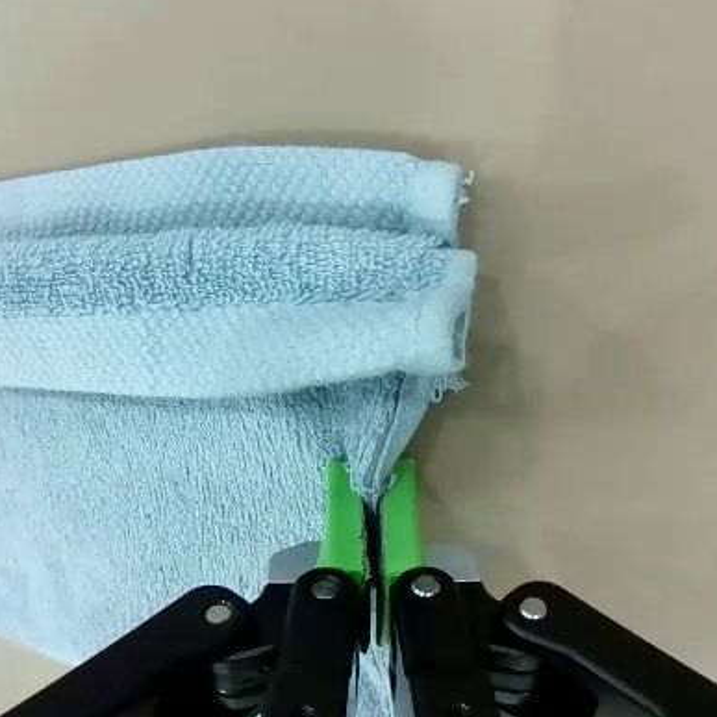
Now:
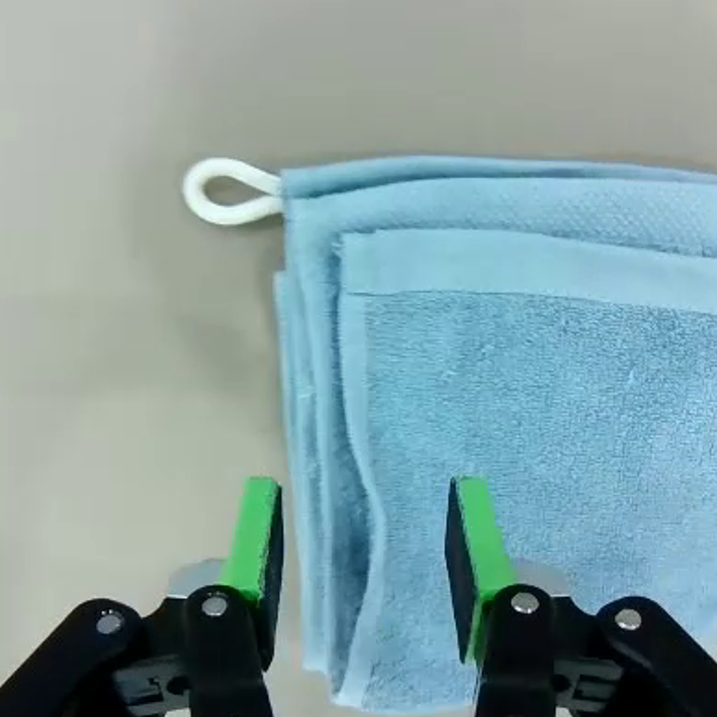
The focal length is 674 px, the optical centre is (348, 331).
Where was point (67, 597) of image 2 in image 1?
out of view
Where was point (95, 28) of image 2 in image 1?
out of view
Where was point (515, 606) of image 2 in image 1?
on the gripper
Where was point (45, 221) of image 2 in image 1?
out of view
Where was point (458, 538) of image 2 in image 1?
on the gripper
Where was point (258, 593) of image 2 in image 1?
on the gripper
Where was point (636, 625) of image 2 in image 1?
on the gripper
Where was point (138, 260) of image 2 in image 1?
out of view
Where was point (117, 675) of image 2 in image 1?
on the gripper
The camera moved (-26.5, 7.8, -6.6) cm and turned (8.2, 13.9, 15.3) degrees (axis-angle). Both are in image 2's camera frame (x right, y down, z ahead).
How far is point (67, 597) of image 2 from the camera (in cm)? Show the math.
Match in image 1: out of view, so can't triangulate
Depth by eye ≈ 24.5 cm
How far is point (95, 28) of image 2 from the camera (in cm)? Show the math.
Match in image 1: out of view, so can't triangulate
Depth by eye ≈ 19.8 cm
